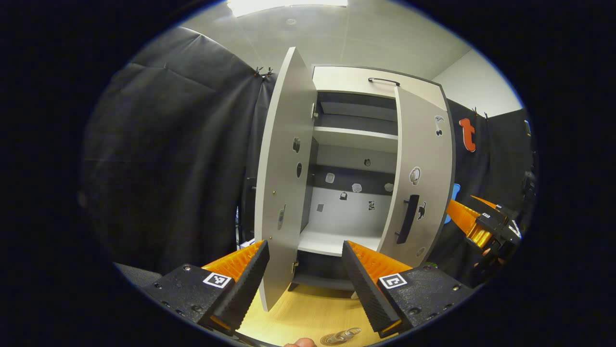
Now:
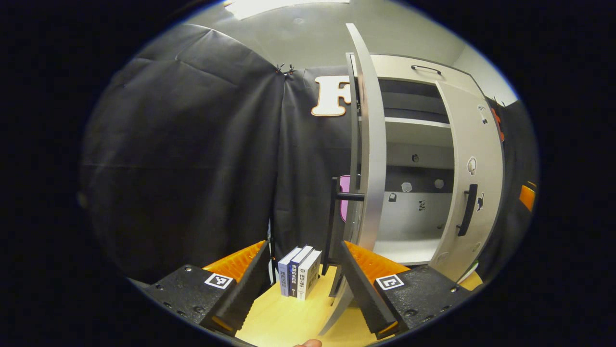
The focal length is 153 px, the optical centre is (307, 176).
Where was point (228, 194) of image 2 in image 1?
[202, 186]
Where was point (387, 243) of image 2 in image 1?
[336, 236]
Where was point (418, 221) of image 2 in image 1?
[367, 220]
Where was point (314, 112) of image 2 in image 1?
hidden
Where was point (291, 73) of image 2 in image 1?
[268, 76]
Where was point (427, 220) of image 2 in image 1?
[376, 220]
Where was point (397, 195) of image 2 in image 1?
[348, 195]
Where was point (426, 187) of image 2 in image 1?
[376, 189]
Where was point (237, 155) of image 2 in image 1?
[210, 153]
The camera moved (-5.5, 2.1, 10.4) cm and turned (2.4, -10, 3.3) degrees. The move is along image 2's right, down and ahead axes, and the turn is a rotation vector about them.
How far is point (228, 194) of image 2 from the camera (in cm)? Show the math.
Same point in image 1: (202, 186)
Lens distortion: too large to triangulate
Estimated depth ≈ 55.2 cm
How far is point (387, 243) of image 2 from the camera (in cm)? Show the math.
Same point in image 1: (336, 236)
Lens distortion: too large to triangulate
Estimated depth ≈ 45.5 cm
